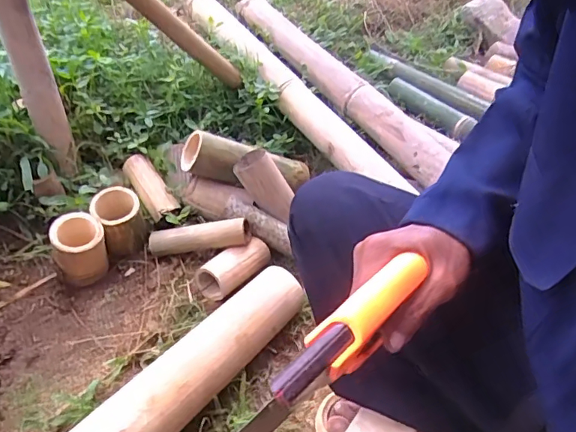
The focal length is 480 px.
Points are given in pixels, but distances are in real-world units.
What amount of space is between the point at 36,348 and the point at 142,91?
1.862 feet

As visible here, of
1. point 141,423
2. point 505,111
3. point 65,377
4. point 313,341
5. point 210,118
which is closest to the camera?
point 313,341

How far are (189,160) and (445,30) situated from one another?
974 millimetres

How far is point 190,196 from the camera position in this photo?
893 millimetres

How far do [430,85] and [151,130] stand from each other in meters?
0.714

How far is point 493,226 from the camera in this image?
0.383 metres

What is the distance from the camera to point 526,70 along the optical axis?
0.416 metres

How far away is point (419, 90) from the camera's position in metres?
1.206

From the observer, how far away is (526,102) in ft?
1.337

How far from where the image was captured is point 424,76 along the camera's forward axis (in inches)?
49.50

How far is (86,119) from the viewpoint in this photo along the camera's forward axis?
918 mm

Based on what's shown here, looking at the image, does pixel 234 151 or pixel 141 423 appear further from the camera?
pixel 234 151

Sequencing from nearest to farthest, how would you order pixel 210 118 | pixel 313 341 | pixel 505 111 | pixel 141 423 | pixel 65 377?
pixel 313 341 < pixel 505 111 < pixel 141 423 < pixel 65 377 < pixel 210 118

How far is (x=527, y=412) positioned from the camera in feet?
1.389

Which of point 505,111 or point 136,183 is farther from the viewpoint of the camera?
point 136,183

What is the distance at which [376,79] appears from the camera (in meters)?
1.228

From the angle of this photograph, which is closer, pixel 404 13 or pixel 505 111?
pixel 505 111

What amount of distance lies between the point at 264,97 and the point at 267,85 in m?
0.028

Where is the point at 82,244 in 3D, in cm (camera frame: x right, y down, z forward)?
(-31.6, 4.4, 73.6)

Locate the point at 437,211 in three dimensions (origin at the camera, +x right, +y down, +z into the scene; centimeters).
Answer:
(12.3, -0.3, 39.3)

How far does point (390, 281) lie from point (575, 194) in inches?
5.15

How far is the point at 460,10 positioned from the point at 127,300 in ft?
4.227

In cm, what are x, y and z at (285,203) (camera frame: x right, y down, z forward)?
(-0.5, -2.2, 84.0)
